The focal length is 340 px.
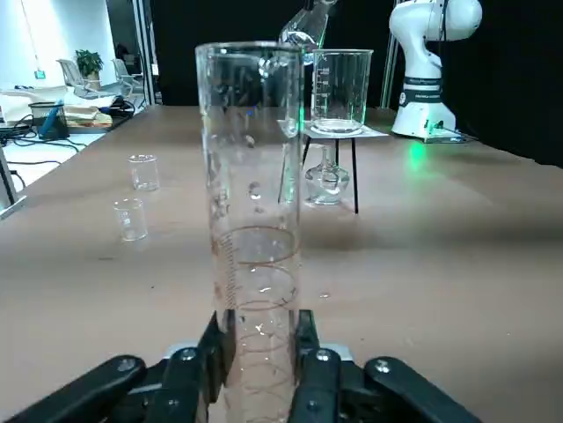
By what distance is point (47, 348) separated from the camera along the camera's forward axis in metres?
0.299

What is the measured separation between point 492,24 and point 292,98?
123.5 centimetres

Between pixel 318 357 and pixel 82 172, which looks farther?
pixel 82 172

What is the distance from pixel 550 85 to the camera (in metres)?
0.857

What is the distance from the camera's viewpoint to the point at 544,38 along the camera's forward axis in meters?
0.863

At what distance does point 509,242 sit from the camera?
0.492 metres

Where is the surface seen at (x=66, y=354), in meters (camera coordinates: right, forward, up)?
(-0.187, 0.292, -0.119)

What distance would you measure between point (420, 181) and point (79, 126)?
1033 mm

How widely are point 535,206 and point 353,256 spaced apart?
0.409 metres

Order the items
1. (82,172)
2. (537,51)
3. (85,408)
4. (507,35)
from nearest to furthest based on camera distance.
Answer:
(85,408) < (82,172) < (537,51) < (507,35)

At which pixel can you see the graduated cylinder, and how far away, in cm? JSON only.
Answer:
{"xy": [254, 176], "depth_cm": 10.8}

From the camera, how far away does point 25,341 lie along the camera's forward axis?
1.001 ft

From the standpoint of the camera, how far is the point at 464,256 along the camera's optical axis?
456 mm

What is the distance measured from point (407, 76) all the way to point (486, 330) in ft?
3.141

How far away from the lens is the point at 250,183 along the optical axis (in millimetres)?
109

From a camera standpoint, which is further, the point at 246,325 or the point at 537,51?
the point at 537,51

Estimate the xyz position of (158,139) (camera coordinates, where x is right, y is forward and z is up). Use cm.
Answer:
(-36.9, 101.2, 22.8)

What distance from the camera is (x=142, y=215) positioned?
482 mm

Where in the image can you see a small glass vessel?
(325, 181)
